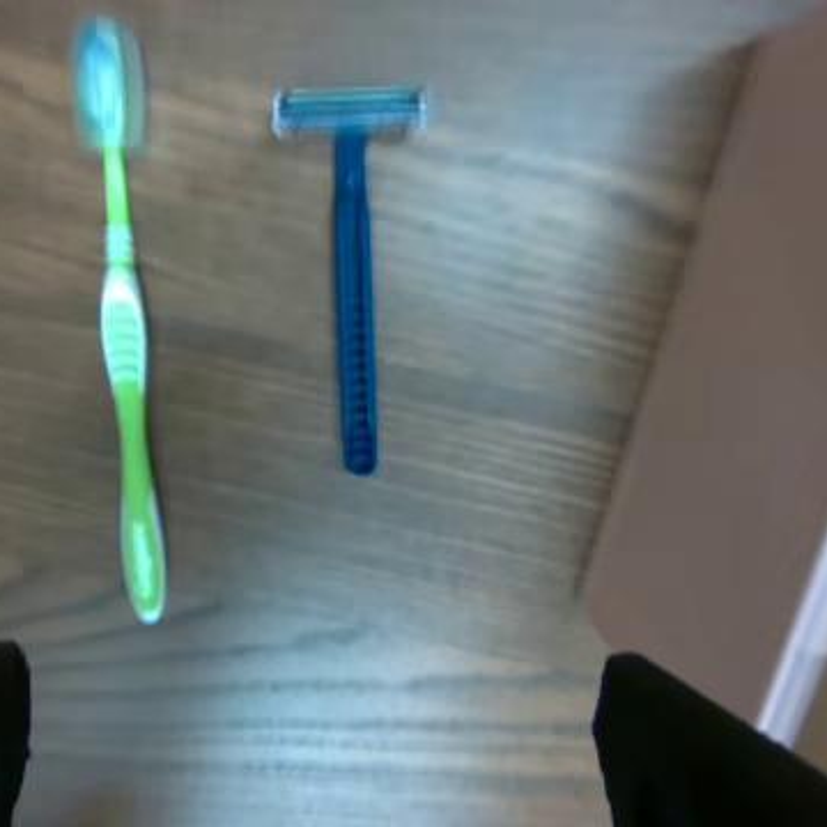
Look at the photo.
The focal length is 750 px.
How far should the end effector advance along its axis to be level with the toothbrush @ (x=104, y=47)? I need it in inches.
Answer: 6.8 in
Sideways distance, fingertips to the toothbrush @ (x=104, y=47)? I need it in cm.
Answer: Left 6.3 cm
